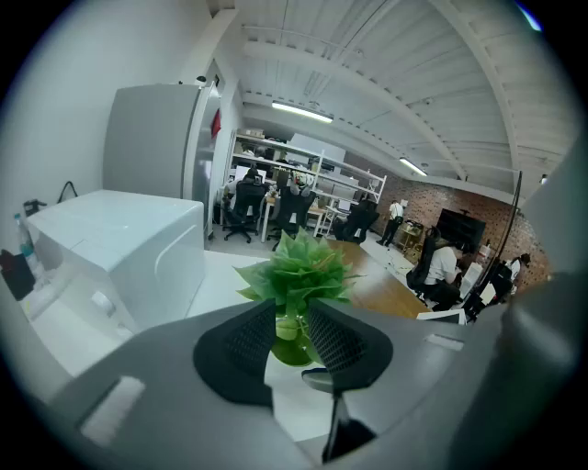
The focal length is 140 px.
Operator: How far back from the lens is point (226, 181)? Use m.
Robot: 2.67
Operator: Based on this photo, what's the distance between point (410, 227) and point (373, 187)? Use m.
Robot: 1.70
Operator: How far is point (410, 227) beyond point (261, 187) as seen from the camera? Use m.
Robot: 1.58
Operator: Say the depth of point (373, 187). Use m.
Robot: 3.61
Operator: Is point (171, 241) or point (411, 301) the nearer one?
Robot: point (171, 241)
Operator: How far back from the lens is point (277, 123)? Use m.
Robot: 2.84
